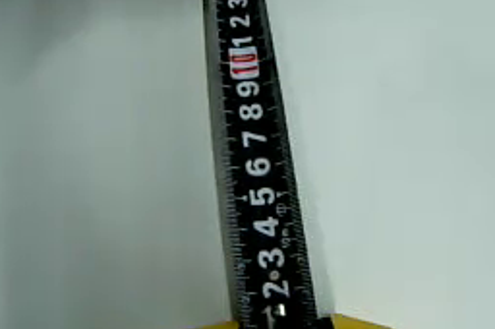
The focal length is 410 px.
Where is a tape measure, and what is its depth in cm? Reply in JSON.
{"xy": [262, 209], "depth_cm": 11.8}
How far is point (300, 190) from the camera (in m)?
0.144
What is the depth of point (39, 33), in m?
0.170
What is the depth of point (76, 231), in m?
0.137
